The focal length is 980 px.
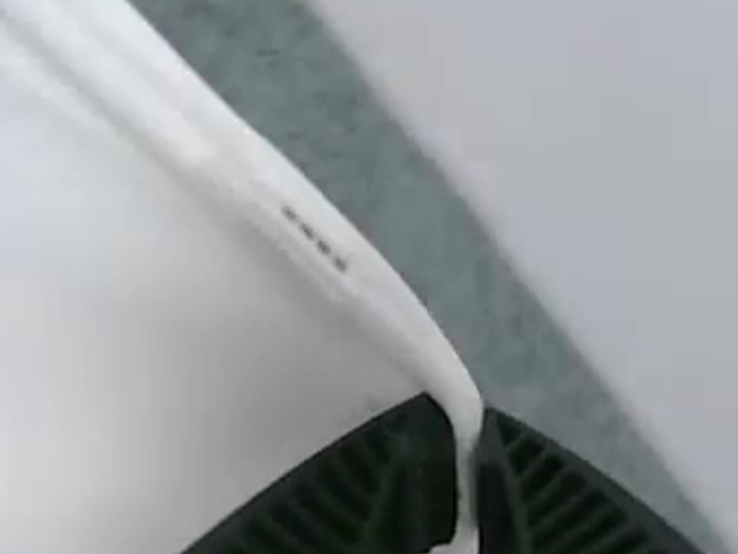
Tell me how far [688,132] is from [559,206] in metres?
0.059

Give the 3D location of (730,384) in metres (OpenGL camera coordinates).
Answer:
(0.123, -0.037, -0.326)

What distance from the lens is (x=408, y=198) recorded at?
33.2 centimetres

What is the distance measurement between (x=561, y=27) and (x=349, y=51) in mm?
74

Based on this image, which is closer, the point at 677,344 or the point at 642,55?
the point at 642,55

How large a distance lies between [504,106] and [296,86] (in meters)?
0.066

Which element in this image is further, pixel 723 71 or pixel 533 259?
pixel 533 259

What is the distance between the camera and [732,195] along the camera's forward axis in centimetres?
28.9

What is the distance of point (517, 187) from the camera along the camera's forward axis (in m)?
0.336

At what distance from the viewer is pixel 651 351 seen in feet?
1.110

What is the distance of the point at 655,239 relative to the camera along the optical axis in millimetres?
314

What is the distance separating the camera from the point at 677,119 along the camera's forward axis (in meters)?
0.285

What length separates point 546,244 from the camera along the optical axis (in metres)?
0.343

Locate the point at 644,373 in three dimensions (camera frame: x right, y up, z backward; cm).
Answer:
(9.9, -3.5, -34.6)

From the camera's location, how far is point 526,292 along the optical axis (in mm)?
364

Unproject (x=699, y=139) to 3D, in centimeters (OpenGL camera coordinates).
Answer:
(9.8, 4.1, -28.4)

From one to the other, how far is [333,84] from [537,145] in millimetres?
69

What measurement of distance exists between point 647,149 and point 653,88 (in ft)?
0.074

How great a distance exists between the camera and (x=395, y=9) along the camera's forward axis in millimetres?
312

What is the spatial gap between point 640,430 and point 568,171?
11.1cm
